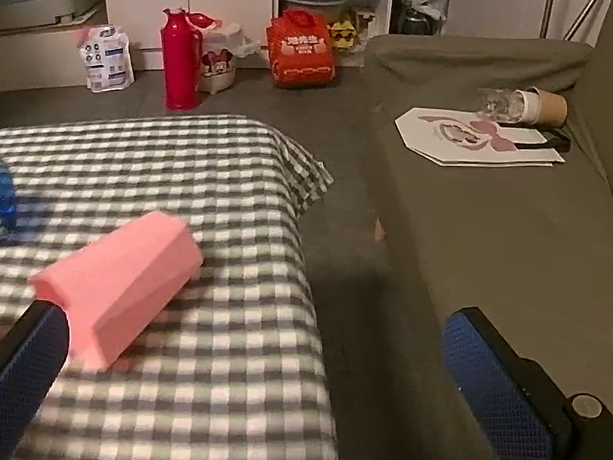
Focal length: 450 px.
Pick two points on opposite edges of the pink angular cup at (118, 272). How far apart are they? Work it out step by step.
Actual span ≈ 5.7 cm
Endpoints: (99, 239), (148, 324)
Span in the image = √((148 − 99)² + (324 − 239)²) = 98 px
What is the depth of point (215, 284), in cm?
29.9
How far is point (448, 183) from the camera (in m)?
0.718
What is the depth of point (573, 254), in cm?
56.9
